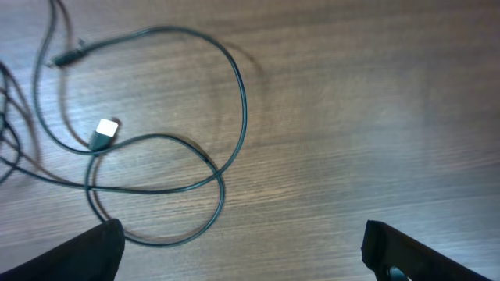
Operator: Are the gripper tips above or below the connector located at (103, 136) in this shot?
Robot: Below.
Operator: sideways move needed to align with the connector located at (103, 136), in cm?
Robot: 12.9 cm to the left.
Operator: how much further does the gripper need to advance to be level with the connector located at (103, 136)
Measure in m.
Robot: 0.132 m.
